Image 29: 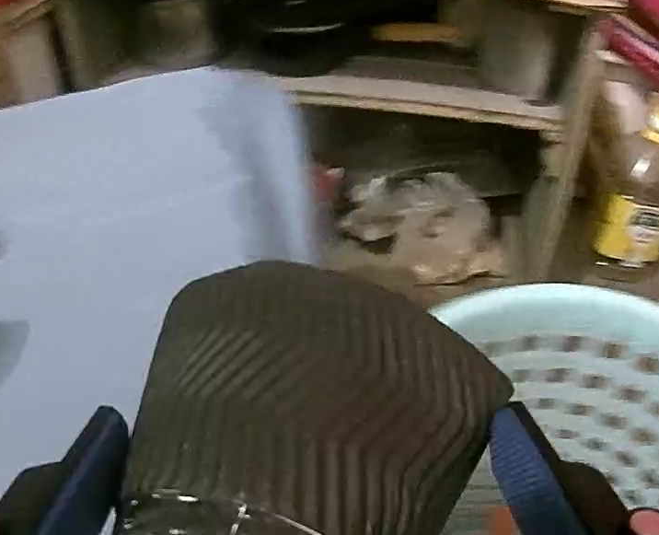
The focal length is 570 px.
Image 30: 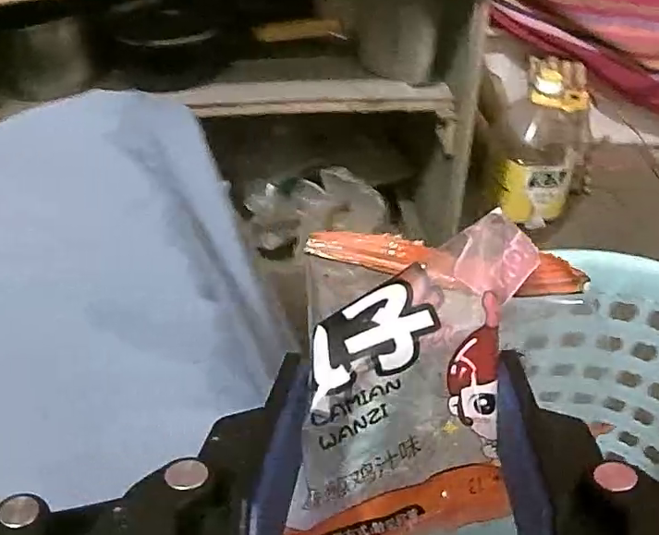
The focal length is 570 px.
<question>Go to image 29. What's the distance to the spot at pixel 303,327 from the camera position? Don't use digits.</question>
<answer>Twelve centimetres.</answer>
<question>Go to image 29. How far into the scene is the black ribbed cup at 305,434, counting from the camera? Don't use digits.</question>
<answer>Ten centimetres.</answer>
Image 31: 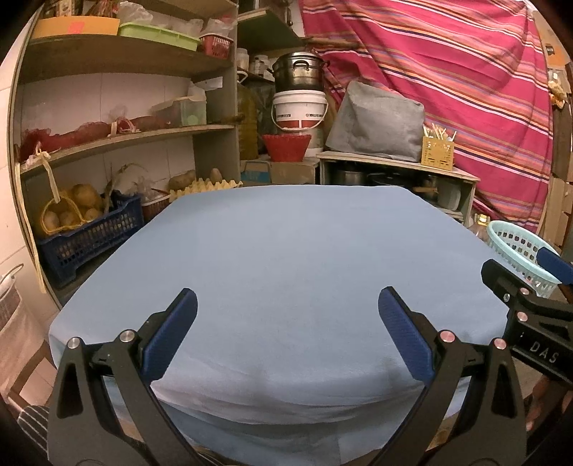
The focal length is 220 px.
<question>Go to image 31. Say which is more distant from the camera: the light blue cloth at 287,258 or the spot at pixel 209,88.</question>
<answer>The spot at pixel 209,88.</answer>
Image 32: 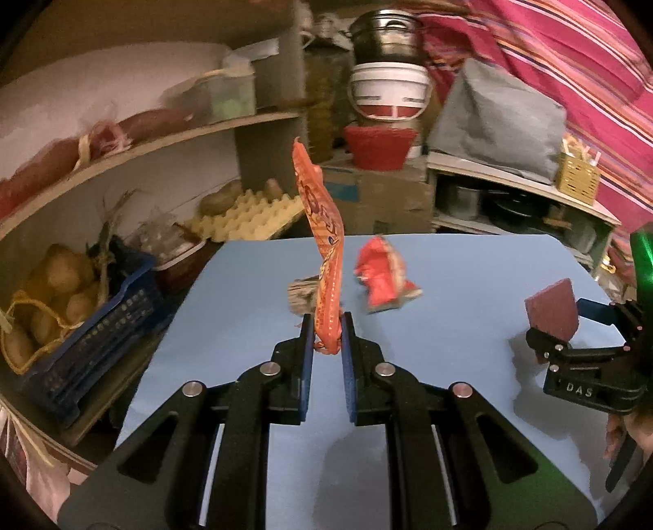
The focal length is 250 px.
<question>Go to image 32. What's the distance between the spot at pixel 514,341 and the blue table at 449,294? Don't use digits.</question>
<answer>Eleven centimetres.</answer>
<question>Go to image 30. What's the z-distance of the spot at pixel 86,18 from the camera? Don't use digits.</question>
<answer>Seventy-two centimetres.</answer>
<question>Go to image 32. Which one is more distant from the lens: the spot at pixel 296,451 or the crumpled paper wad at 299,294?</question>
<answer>The crumpled paper wad at 299,294.</answer>
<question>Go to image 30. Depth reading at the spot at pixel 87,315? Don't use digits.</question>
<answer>Twenty-seven centimetres.</answer>
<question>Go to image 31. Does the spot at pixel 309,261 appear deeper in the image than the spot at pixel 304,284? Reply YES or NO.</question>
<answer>YES.</answer>
